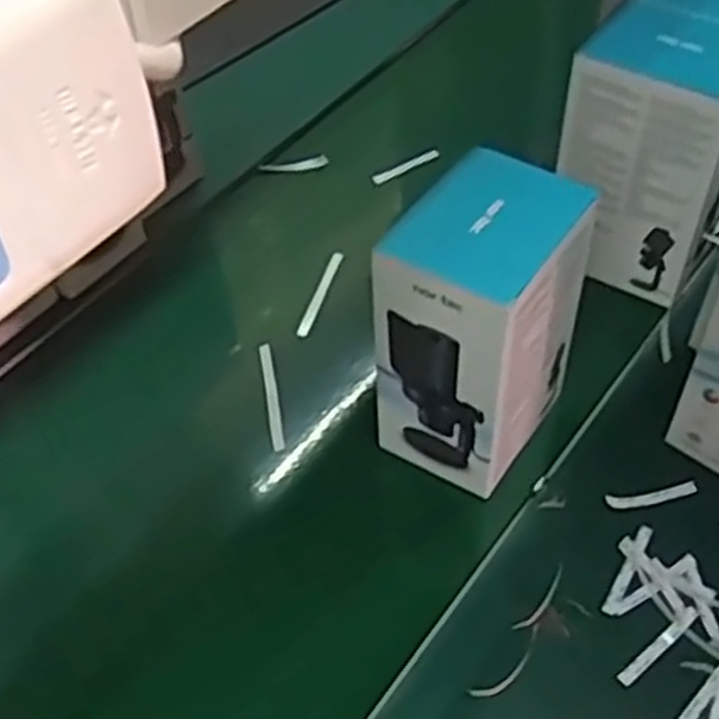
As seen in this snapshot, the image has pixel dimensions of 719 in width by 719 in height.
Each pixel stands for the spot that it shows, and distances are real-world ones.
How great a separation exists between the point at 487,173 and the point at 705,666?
0.421 meters

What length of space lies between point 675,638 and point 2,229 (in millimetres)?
634

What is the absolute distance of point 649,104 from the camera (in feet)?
2.719

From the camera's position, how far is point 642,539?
0.754m

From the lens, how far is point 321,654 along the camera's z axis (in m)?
0.791

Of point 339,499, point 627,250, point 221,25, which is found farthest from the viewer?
point 221,25

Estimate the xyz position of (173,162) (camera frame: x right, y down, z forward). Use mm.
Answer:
(-196, -204, 1035)

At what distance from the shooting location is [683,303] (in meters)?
0.930

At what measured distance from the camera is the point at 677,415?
31.77 inches

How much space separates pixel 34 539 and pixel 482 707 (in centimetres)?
52.4

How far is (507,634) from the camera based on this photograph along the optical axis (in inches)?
27.73

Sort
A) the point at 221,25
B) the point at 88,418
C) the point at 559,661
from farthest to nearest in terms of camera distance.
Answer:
the point at 221,25 > the point at 88,418 > the point at 559,661

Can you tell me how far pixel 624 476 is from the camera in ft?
2.629

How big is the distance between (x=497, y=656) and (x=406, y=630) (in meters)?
0.148

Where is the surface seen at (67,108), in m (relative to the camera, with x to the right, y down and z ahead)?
(-0.052, -0.044, 0.176)

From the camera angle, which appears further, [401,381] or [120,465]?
[120,465]

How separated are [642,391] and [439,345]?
0.272 metres

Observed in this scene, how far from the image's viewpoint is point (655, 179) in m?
0.870

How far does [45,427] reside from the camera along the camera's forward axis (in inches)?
40.33

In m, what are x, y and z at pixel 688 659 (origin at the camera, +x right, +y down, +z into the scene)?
(0.262, 0.237, 0.690)

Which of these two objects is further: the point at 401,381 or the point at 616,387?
the point at 616,387

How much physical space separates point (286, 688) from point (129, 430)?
414 mm
